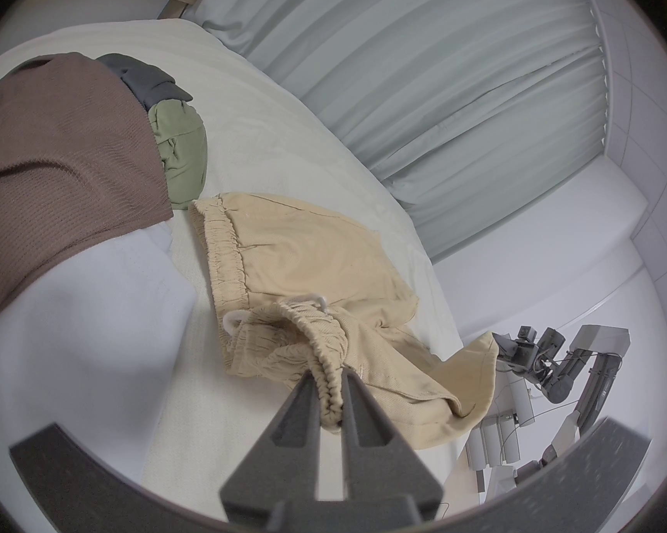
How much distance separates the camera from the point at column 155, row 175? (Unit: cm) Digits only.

11.9

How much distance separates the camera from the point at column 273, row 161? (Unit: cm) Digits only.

32.2

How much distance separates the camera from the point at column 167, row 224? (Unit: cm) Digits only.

14.3

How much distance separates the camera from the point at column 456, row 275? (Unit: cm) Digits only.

195.9

